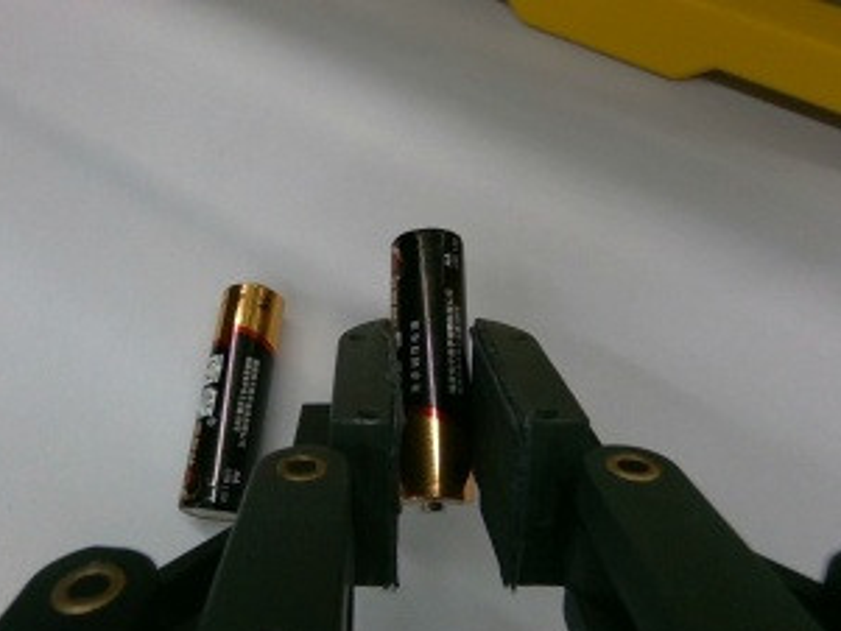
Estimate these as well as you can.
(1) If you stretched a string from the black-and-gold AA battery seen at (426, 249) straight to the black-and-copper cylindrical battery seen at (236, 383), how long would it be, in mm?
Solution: 49
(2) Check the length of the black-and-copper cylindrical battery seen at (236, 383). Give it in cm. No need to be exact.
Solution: 5
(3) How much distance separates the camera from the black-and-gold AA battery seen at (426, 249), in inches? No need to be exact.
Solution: 4
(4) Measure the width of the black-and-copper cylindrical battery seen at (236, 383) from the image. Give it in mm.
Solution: 13
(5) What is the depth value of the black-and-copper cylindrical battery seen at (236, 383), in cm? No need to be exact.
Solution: 12
